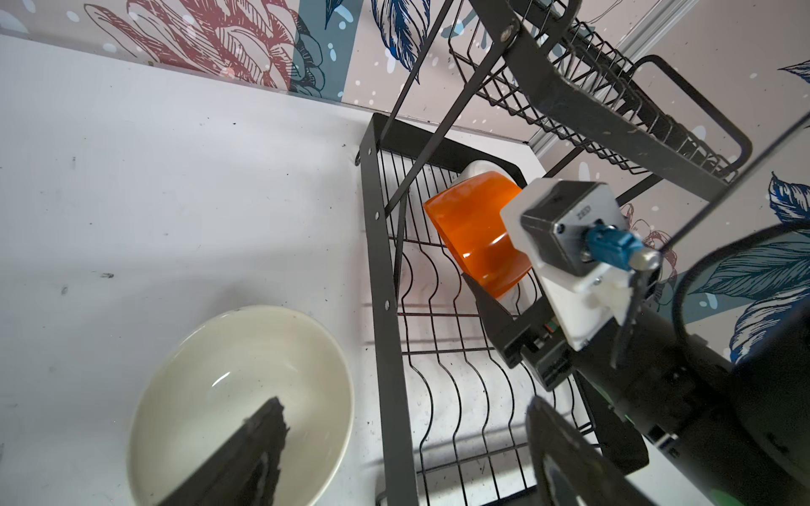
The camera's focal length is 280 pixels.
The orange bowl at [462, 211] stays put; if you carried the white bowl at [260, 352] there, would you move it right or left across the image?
right
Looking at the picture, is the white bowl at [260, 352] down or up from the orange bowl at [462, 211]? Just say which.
down
